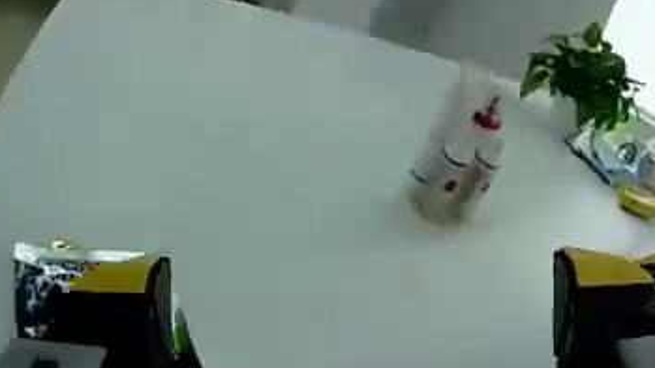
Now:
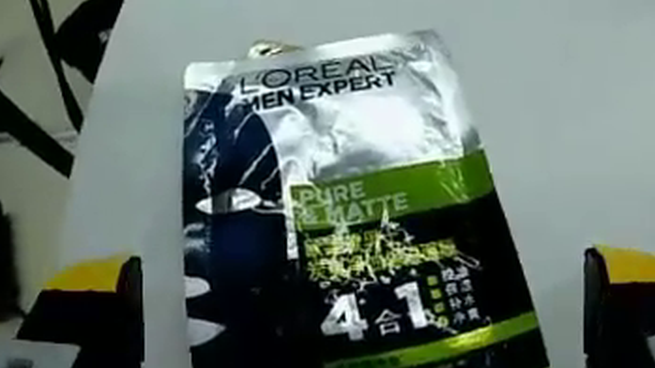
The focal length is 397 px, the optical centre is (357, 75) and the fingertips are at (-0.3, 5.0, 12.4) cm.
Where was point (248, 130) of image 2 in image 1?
[53, 293]
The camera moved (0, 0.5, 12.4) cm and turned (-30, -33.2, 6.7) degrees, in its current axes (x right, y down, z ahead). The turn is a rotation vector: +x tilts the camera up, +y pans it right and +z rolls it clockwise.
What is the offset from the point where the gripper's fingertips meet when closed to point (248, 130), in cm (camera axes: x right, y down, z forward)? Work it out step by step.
Match in image 1: (53, 293)
Lens distortion: too large to triangulate
Depth ≈ 14.8 cm
Right of the camera = (x - centre x) * depth / focal length = (248 - 357) * 14.8 / 397 = -4.1 cm
Down from the camera = (y - centre y) * depth / focal length = (130 - 75) * 14.8 / 397 = 2.1 cm
Offset = (right, down, depth) - fingertips = (-4.1, 2.1, 14.8) - (-0.3, 5.0, 12.4) = (-3.8, -2.9, 2.4) cm
Between the fingers? no
